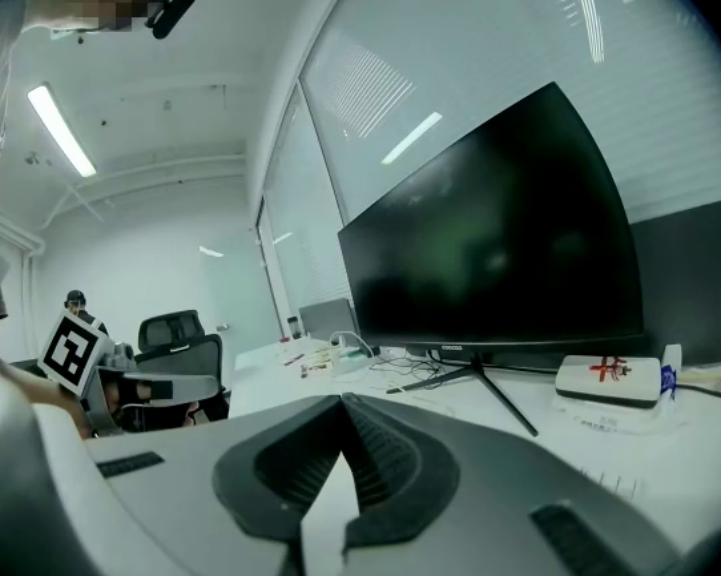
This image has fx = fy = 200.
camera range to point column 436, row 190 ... 1.1 feet.
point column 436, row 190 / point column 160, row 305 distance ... 11.2 feet.
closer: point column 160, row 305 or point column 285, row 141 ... Point column 285, row 141.
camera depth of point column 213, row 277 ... 7.9 feet.
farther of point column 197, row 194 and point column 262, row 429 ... Point column 197, row 194.
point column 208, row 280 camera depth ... 7.8 feet.
